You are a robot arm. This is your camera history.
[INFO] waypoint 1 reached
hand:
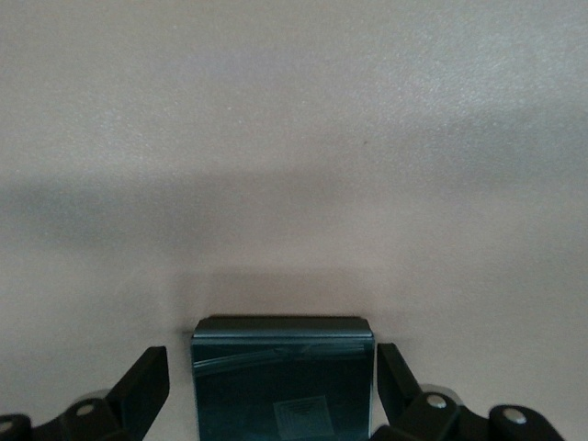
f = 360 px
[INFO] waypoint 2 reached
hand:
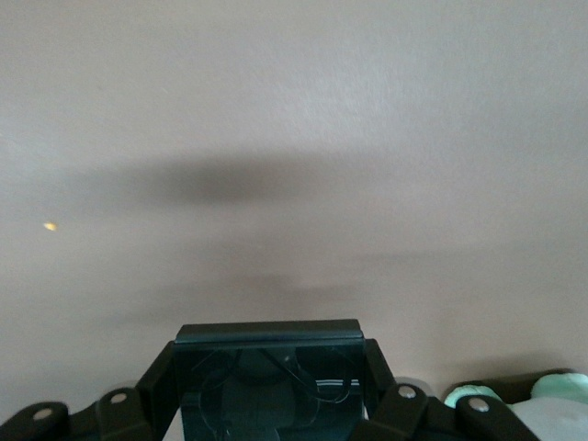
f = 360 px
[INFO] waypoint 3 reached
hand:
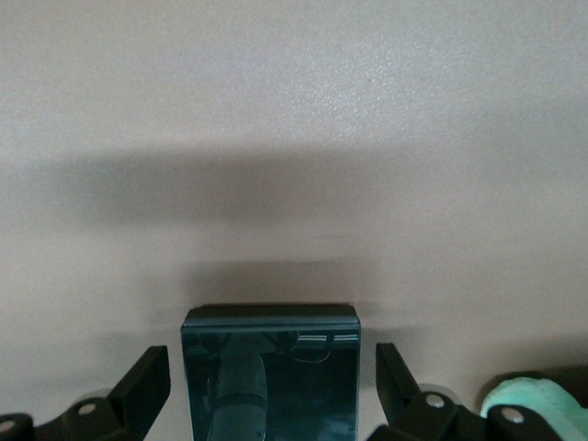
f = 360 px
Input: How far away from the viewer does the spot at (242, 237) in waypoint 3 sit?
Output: Roughly 14.7 cm.
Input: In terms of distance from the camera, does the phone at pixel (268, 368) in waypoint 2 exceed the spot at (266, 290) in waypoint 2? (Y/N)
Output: N.
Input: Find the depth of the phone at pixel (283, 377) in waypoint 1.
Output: Maybe 13.6 cm.
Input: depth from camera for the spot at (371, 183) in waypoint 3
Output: The camera is 14.2 cm from the spot at (371, 183) in waypoint 3.
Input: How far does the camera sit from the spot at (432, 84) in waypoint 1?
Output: The camera is 13.1 cm from the spot at (432, 84) in waypoint 1.
